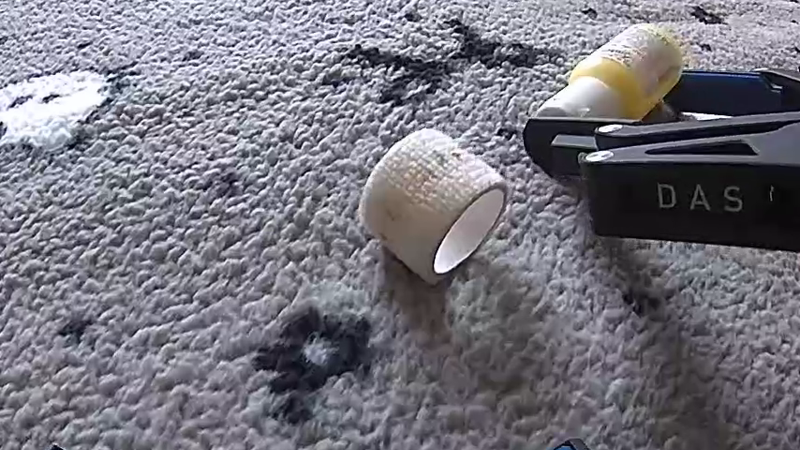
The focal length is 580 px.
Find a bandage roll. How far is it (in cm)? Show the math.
Location: (434, 217)
Edge pixels: (388, 253), (471, 153)
Span in the image = √((471 − 388)² + (253 − 153)²) = 130 px
Physical span ≈ 3.3 cm
Depth = focal length × physical span / span in the image = 580 × 3.3 / 130 = 14.7 cm
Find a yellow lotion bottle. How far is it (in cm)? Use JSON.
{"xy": [629, 71], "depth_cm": 17.3}
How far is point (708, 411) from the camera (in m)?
0.124
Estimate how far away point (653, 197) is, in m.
0.112
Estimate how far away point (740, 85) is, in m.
0.166
